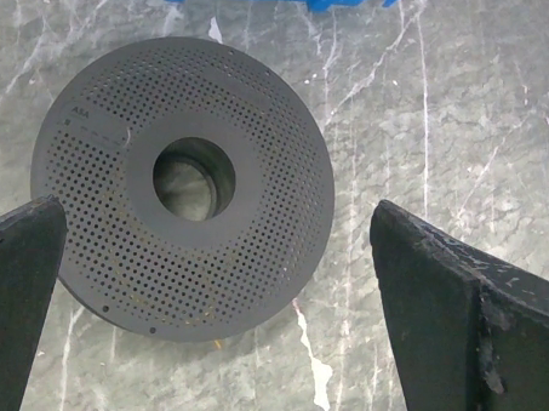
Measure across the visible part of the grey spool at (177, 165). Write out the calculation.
Actual size ≈ 19.7 cm
Opposite edges: (137, 43), (233, 334)
Size in pixels = √((233 - 137)² + (334 - 43)²) = 306 px
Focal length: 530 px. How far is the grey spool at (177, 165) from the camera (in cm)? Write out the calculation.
Depth = focal length × actual size / size in pixels = 530 × 19.7 / 306 = 34.1 cm
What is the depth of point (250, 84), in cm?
36.9
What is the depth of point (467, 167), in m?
0.50
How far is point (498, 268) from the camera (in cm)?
9.4
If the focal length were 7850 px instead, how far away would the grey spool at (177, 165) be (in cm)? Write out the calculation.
Depth = focal length × actual size / size in pixels = 7850 × 19.7 / 306 = 505.4 cm
